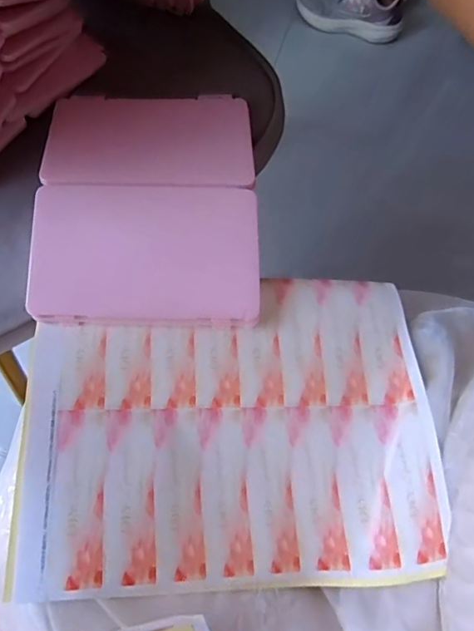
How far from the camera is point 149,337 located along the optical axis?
364 millimetres

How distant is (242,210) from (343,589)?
277 millimetres

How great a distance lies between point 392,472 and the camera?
0.375m

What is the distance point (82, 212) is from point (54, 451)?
0.180 m

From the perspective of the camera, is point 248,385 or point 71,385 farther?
point 248,385

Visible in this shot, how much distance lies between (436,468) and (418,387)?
0.200 ft

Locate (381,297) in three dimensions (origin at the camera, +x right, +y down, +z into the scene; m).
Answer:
(0.119, -0.018, 0.424)

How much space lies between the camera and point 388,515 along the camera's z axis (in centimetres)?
36.3

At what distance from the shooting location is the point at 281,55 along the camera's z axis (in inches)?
48.57

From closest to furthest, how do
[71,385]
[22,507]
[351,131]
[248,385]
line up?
1. [22,507]
2. [71,385]
3. [248,385]
4. [351,131]

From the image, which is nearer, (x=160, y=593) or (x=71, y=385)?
(x=160, y=593)

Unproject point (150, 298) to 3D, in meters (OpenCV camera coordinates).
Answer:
(-0.068, -0.014, 0.361)

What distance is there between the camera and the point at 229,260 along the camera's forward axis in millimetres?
373

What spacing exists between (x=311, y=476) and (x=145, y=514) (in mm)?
125

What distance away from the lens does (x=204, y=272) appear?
1.217ft

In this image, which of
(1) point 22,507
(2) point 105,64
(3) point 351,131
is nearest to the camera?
(1) point 22,507

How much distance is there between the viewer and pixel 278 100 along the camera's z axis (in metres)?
0.447

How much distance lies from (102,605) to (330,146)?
4.360 feet

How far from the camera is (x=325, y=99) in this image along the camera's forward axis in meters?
1.298

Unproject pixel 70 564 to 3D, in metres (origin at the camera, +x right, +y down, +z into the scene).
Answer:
(-0.105, 0.153, 0.296)

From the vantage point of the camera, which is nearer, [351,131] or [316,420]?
[316,420]

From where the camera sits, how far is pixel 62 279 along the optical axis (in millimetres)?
348

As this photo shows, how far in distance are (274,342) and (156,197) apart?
0.489 feet
